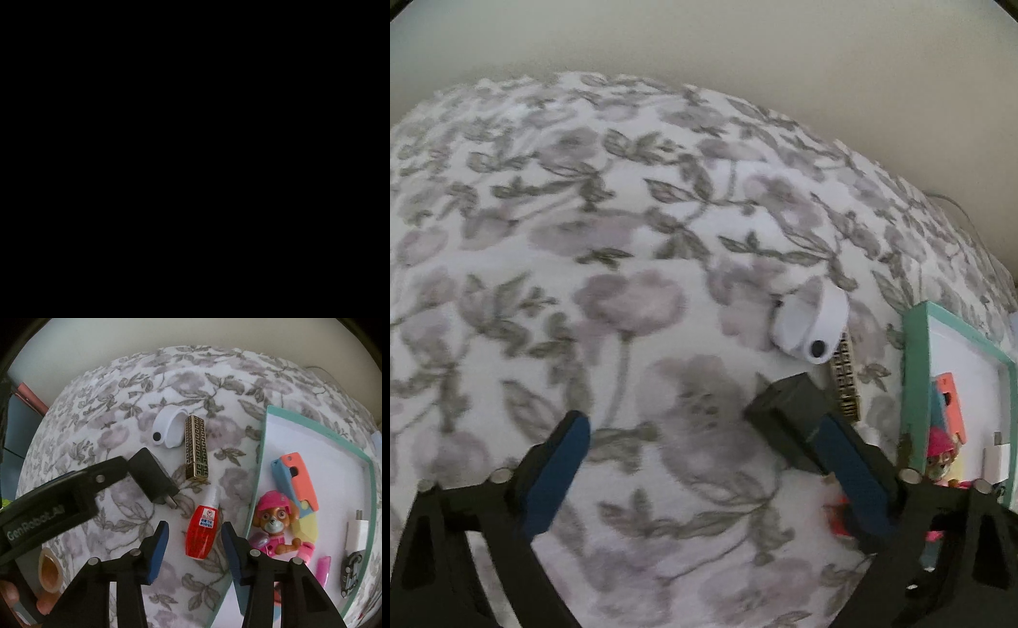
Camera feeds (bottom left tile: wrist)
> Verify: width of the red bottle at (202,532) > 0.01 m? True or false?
True.
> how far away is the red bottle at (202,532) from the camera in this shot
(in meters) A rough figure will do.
0.13
